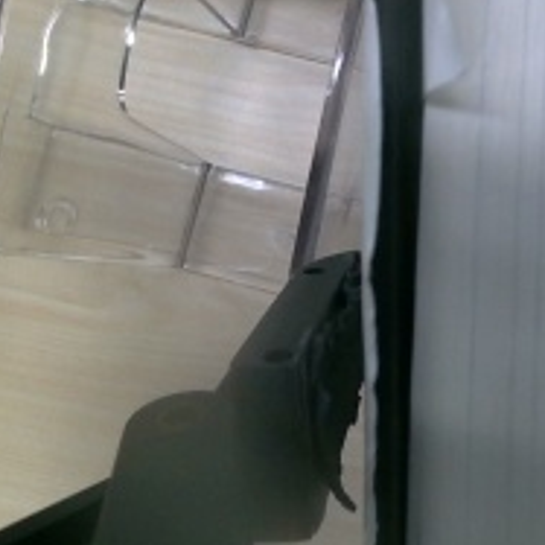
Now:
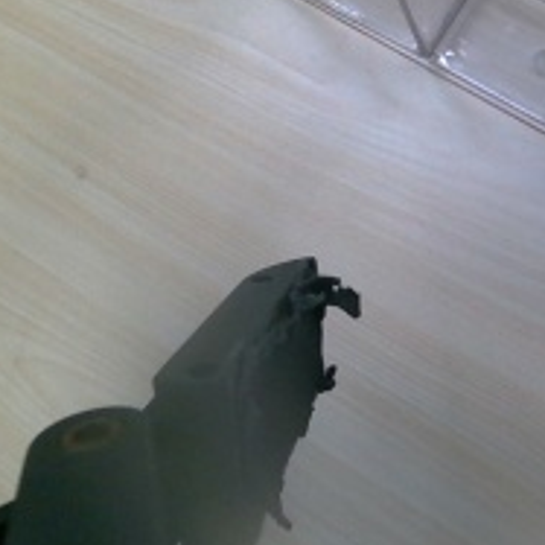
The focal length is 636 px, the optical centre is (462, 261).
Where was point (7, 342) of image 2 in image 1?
out of view
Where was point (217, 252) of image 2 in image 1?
[46, 486]
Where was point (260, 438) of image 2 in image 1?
on the gripper
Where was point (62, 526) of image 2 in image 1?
on the gripper
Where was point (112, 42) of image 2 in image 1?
out of view
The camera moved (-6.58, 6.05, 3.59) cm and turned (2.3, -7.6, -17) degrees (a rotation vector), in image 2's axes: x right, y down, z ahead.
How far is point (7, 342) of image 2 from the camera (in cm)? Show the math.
Same point in image 1: out of view, so can't triangulate
Depth ≈ 26.5 cm
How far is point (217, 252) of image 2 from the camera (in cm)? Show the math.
Same point in image 1: (46, 486)
Lens distortion: small
Without the rotation = (46, 486) rotated by (-2.3, 7.6, 17) degrees = (106, 384)
Shift in y = 384 - 252 = 132 px
Pixels from centre = 384 - 261 = 123 px
Depth = (focal length × move down - pixels from centre × move ahead) / shift = (636 × 6.05 - 123 × 3.59) / 132 = (3847.8 - 441.57) / 132 = 3406.23 / 132 = 25.8 cm
